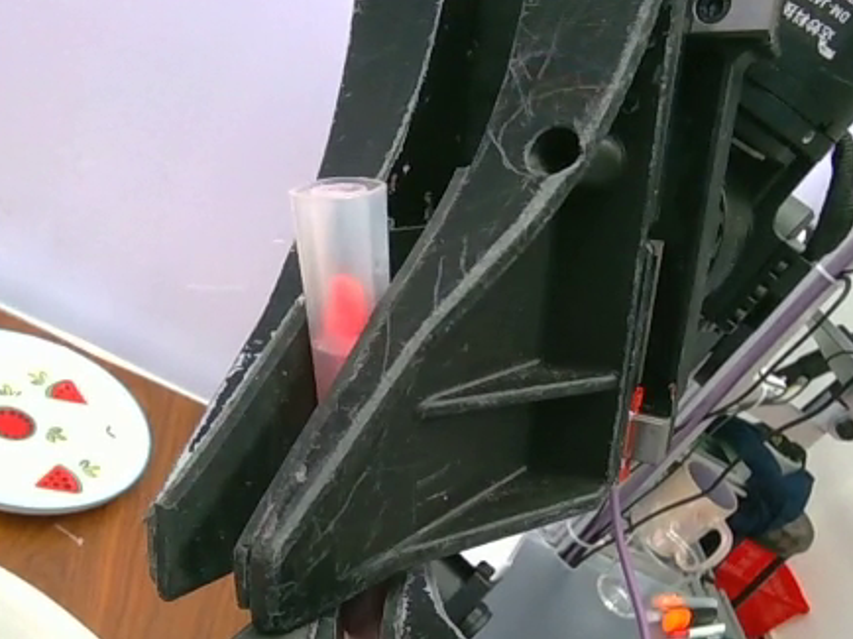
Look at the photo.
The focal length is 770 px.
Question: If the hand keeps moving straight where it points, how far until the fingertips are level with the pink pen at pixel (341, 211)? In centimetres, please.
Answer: 1.6

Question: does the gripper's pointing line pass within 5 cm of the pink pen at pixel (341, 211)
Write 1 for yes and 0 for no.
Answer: 0

